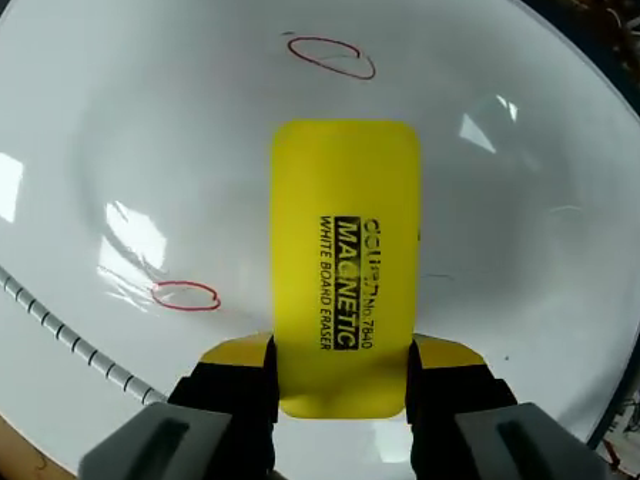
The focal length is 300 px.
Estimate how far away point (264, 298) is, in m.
0.15
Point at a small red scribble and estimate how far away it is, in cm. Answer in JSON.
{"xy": [317, 43], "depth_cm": 16.3}
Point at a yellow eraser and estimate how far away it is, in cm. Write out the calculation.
Pixel: (345, 175)
Endpoints: (272, 269), (415, 269)
Span in pixels = 415 - 272 = 143 px
Actual span: about 4.2 cm
Distance = focal length * actual span / span in pixels = 300 * 4.2 / 143 = 8.8 cm
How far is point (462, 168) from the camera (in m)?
0.18
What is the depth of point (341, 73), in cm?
16.5
